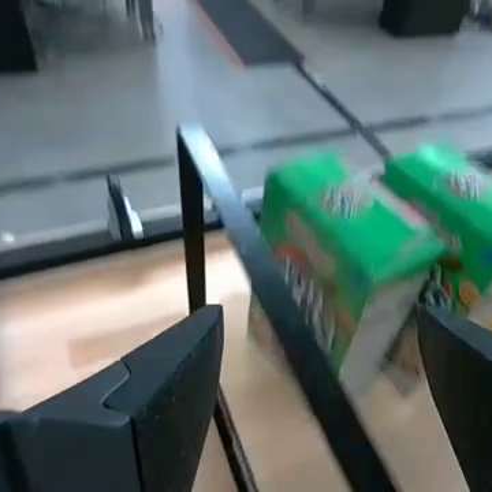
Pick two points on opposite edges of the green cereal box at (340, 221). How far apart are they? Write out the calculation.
True size ≈ 9.2 cm
Endpoints: (305, 159), (399, 327)
Size in the image = sqrt((399 - 305)^2 + (327 - 159)^2) = 193 px
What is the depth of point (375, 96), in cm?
264.4
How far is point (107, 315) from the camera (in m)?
0.328
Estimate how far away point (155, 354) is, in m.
0.076
